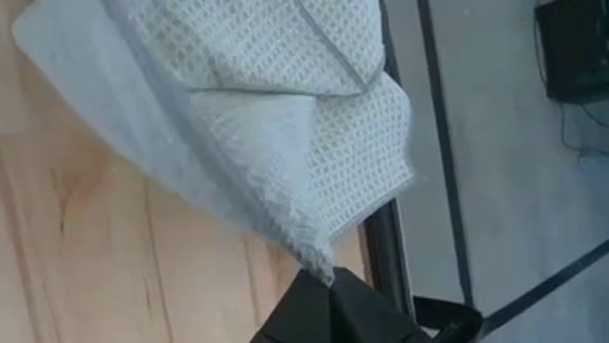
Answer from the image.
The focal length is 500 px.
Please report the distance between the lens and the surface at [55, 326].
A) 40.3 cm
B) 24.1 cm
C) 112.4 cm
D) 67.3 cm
B
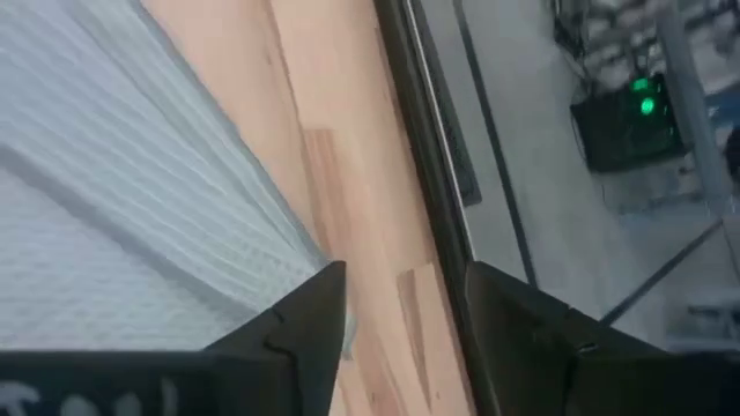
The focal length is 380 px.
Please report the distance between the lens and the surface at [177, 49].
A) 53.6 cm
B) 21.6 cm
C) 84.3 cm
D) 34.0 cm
B
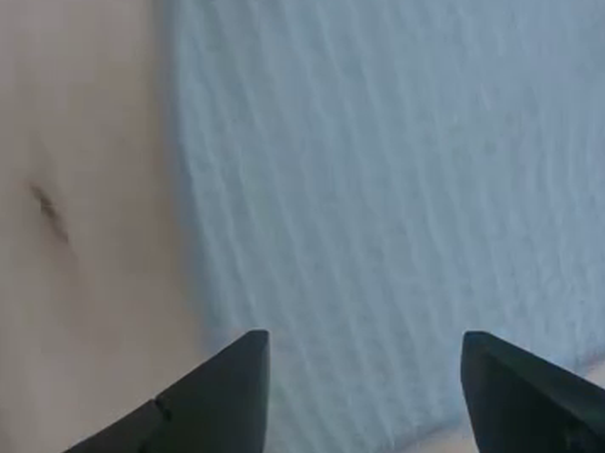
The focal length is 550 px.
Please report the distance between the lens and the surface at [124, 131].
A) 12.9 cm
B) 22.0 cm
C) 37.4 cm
A
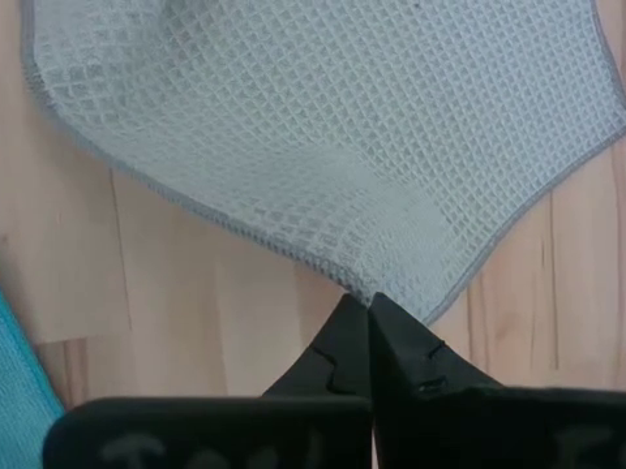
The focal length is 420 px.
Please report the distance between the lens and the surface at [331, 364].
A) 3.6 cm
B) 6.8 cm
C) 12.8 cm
B
